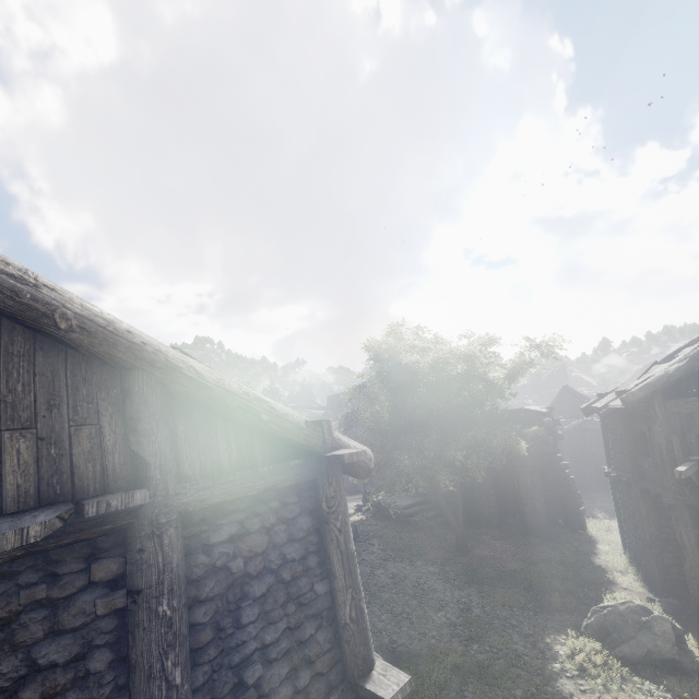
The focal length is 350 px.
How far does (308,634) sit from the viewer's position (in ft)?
14.7

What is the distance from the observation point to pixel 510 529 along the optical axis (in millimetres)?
20203

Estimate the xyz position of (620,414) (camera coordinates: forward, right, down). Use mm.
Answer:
(13562, 10532, 2522)

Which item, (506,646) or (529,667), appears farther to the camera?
(506,646)

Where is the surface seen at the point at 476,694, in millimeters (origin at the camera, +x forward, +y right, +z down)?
(8188, 2981, 8072)

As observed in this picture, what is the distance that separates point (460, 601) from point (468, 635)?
6.58 ft

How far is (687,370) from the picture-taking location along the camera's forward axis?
11211mm

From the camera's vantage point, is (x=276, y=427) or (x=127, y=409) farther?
(x=276, y=427)

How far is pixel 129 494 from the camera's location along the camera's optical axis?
3.19m

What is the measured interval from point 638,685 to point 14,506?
12.9 meters

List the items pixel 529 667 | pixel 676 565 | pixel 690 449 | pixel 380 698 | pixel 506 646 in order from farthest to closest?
pixel 676 565
pixel 690 449
pixel 506 646
pixel 529 667
pixel 380 698

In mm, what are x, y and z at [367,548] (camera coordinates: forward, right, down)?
(17438, 899, 9945)

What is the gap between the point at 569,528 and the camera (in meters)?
19.7

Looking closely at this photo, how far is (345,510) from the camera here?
518cm

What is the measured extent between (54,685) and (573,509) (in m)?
23.9

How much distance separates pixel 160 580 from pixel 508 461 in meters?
20.2

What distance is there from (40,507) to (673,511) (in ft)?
50.8

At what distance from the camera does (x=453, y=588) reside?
1327cm

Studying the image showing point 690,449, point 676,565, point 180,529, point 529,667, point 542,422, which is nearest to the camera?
point 180,529

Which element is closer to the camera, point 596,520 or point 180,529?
point 180,529

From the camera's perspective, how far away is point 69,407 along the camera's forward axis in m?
3.42

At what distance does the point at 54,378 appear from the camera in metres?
3.39

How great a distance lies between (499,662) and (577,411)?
34268 millimetres
